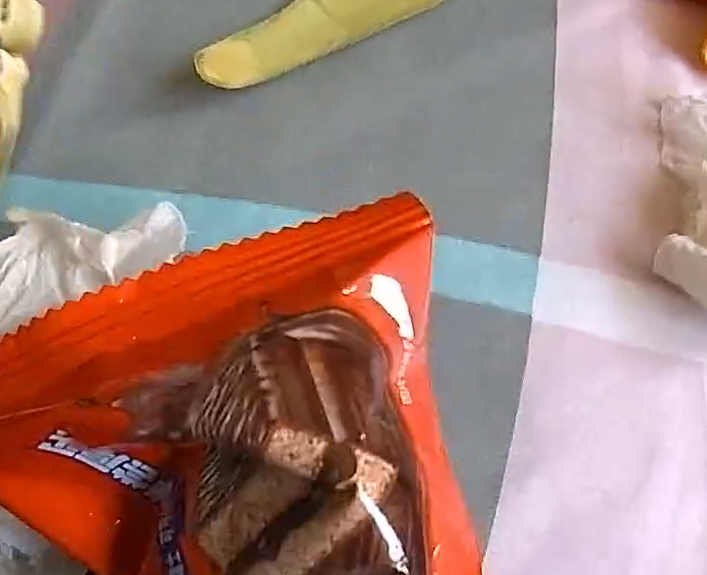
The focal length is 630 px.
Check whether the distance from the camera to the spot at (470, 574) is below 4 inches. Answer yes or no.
Yes.
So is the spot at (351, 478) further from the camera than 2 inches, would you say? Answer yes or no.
Yes.
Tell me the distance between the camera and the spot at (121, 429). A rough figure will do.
About 3 inches.
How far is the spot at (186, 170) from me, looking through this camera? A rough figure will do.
About 6 inches.
